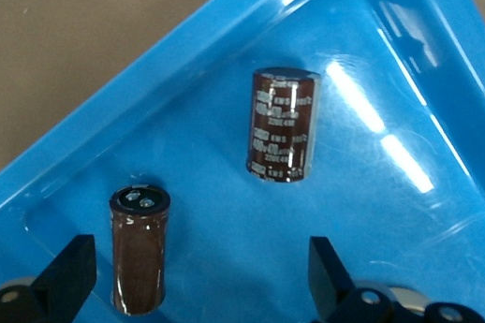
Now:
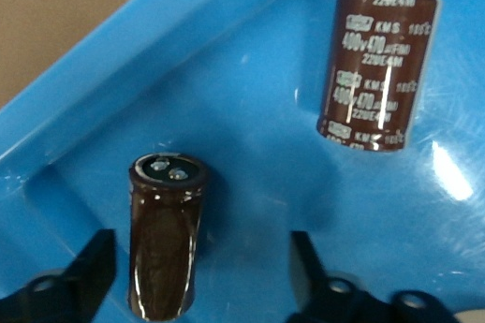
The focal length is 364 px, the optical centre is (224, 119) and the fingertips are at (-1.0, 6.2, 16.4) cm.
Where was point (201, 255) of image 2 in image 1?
[168, 262]
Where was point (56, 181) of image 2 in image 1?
[49, 210]
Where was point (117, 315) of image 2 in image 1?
[104, 313]
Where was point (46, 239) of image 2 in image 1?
[42, 256]
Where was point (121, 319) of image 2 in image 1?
[107, 316]
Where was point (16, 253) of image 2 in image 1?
[20, 269]
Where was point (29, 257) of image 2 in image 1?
[30, 272]
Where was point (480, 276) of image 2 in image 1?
[388, 263]
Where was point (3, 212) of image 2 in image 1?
[9, 237]
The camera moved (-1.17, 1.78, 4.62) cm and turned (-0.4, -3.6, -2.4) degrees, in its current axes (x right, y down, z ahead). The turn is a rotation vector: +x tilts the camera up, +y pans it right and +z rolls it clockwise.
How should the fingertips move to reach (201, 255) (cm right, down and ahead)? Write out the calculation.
Match in image 1: (168, 262)
Lens distortion: small, but the shift is too small to rely on once the turn is undone
Depth ≈ 16.3 cm
Right of the camera = (x − centre x) × depth / focal length = (201 − 224) × 16.3 / 364 = -1.0 cm
Down from the camera = (y − centre y) × depth / focal length = (255 − 119) × 16.3 / 364 = 6.1 cm
From the fingertips = (right, down, depth) − fingertips = (-1.0, 6.1, 16.3) − (-1.0, 6.2, 16.4) = (0.0, -0.1, -0.1) cm
Between the fingers? yes
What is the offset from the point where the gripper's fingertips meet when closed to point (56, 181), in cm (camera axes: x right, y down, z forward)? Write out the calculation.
Match in image 1: (49, 210)
Lens distortion: small
With the camera's turn undone = (49, 210) rotated by (0.4, 3.6, 2.4) degrees = (73, 198)
Parallax in x = 73 − 56 = 17 px
Pixels from centre = 73 − 224 = -151 px
Depth = (focal length × move right − pixels from centre × move ahead) / parallax = (364 × (-1.17) − (-151) × 4.62) / 17 = (-425.88 − (-697.62)) / 17 = 271.74 / 17 = 16.0 cm
Right of the camera = (x − centre x) × depth / focal length = (56 − 224) × 16.0 / 364 = -7.4 cm
Down from the camera = (y − centre y) × depth / focal length = (181 − 119) × 16.0 / 364 = 2.7 cm
From the fingertips = (right, down, depth) − fingertips = (-7.4, 2.7, 16.0) − (-1.0, 6.2, 16.4) = (-6.4, -3.5, -0.4) cm
Between the fingers? no
